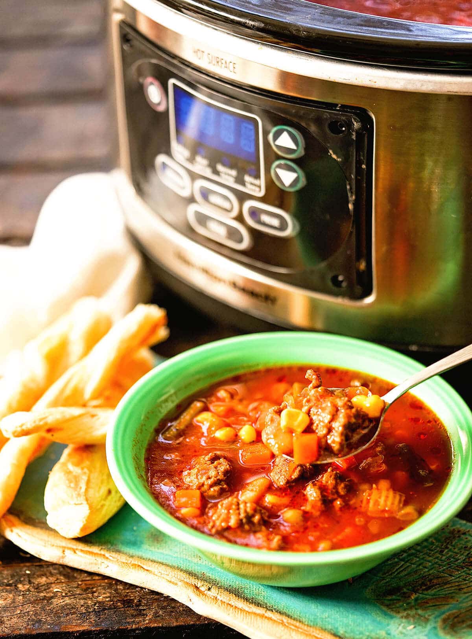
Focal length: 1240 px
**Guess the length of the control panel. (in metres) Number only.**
0.158

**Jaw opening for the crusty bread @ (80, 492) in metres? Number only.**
0.040

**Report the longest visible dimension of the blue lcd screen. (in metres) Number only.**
0.048

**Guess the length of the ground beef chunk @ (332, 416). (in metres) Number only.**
0.039

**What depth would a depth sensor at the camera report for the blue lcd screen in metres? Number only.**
0.636

